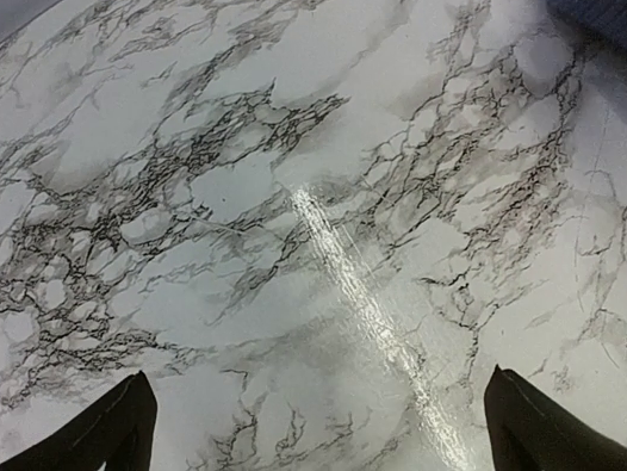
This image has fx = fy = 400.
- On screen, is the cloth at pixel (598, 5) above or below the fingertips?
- The cloth at pixel (598, 5) appears above the fingertips in the photo.
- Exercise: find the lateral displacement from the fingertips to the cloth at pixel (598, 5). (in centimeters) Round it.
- About 22 cm right.
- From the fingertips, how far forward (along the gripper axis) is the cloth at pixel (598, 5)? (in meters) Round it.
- That'd be 0.21 m.
